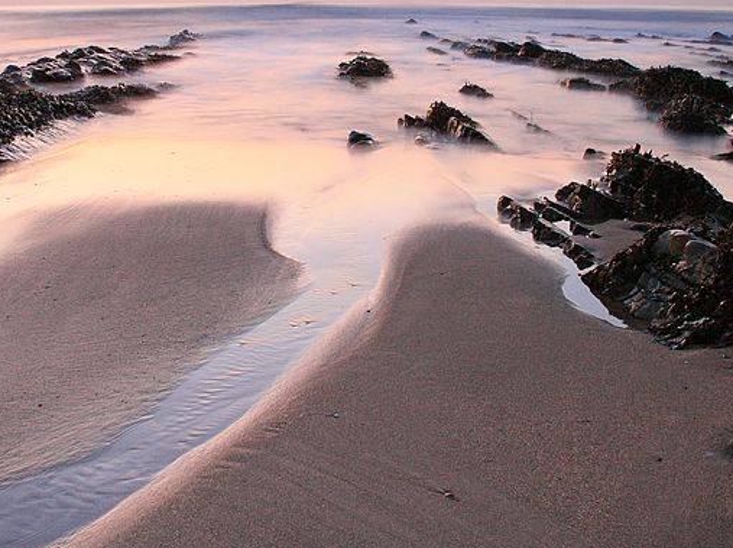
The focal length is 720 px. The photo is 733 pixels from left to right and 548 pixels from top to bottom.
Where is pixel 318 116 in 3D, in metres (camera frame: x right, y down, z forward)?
(-0.82, -2.70, 12.16)

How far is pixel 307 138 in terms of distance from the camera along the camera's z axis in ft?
33.6

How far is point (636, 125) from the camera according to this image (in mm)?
12540

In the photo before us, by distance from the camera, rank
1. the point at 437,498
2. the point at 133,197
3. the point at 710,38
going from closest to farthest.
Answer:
the point at 437,498
the point at 133,197
the point at 710,38

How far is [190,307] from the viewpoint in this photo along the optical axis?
4.52 meters

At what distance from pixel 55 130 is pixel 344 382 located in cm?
842

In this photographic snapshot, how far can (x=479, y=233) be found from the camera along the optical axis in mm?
5994

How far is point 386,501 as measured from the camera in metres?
2.82

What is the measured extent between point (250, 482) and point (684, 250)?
10.4 feet

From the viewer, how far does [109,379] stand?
3640mm

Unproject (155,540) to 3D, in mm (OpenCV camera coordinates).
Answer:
(-744, 926, 2578)

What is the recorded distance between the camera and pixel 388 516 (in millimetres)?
2744

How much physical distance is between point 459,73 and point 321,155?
470 inches

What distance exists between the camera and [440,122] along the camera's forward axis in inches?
429

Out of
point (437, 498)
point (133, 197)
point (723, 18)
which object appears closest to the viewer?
point (437, 498)

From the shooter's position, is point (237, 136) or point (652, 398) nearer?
point (652, 398)

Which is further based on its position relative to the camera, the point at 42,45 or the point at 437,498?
the point at 42,45

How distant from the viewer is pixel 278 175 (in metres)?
7.93

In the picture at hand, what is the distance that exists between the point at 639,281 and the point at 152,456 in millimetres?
3266

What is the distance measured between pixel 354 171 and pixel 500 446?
5470mm

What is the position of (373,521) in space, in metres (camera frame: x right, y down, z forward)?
(0.02, 0.89, 2.72)

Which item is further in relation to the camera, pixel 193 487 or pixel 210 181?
pixel 210 181

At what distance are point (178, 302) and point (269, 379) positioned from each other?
44.7 inches
